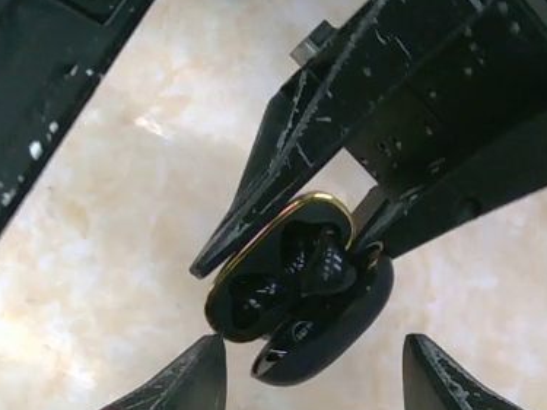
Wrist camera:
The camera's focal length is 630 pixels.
[request] Please report the distance between the lens and pixel column 347, row 285. (in cm) Answer in a sentence.
[reply] The z-distance from the camera to pixel column 347, row 285 is 18.0 centimetres.
[request] How far back from the lens is pixel column 105, row 324 (cm)? Answer in a sentence.
[reply] From the lens, pixel column 105, row 324 is about 37.8 centimetres away.
[request] Guess how far pixel column 51, row 216 is from the lens. (in cm) Answer in a sentence.
[reply] The z-distance from the camera to pixel column 51, row 216 is 38.9 centimetres.
[request] Checking: how far is pixel column 239, row 149 from my camera right now (cm)? Answer in a sentence.
[reply] The camera sees pixel column 239, row 149 at a depth of 44.2 centimetres.
[request] Let me know the depth of pixel column 350, row 381. (in cm) Answer in a sentence.
[reply] The image puts pixel column 350, row 381 at a depth of 41.2 centimetres.
